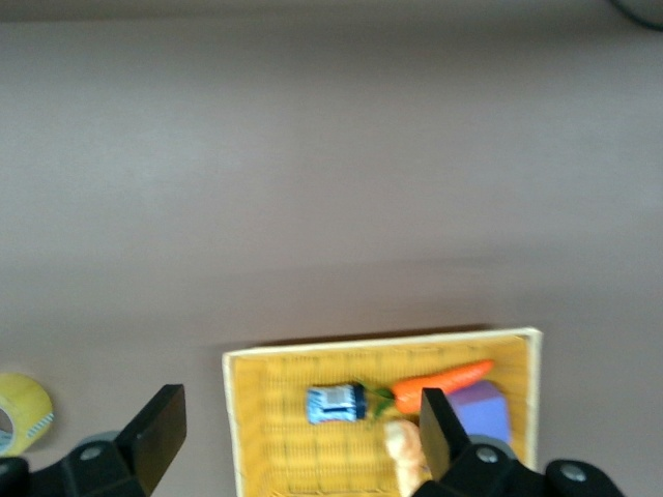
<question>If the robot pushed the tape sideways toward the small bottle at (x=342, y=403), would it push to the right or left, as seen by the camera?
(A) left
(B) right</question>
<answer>B</answer>
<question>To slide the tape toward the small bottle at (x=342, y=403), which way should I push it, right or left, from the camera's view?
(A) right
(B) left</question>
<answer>A</answer>
